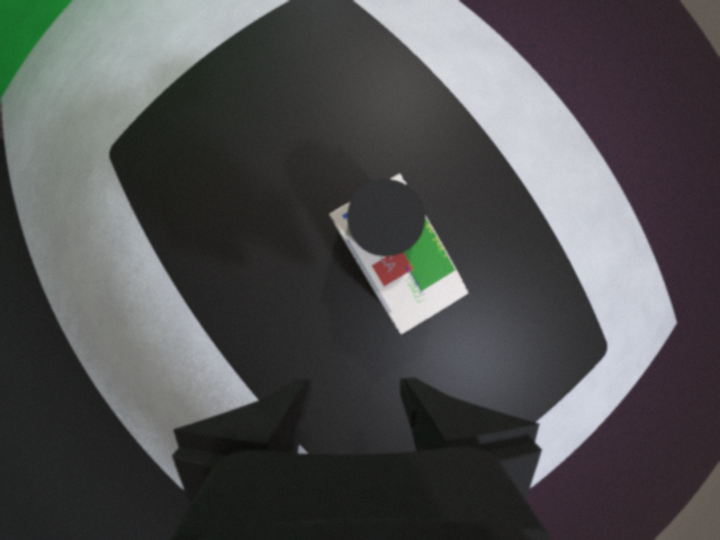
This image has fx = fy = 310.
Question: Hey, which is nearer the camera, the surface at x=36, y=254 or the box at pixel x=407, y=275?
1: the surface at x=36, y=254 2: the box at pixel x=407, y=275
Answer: 2

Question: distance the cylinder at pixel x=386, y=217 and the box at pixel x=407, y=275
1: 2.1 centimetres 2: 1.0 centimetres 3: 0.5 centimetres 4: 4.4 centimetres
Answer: 4

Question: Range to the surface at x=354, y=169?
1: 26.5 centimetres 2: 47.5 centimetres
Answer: 1

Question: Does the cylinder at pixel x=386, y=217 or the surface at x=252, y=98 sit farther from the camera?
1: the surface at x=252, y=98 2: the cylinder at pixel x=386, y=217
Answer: 1

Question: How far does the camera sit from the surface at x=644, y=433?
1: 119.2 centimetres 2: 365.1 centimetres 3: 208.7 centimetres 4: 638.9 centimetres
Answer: 1

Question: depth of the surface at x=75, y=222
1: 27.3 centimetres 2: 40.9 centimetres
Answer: 1

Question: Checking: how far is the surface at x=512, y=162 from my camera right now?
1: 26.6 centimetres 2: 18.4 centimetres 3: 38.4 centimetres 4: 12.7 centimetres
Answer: 1

